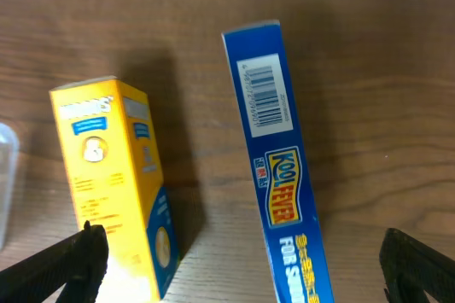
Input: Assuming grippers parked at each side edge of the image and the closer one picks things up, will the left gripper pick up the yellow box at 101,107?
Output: yes
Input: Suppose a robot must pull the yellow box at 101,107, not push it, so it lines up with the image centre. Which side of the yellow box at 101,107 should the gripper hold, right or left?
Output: right
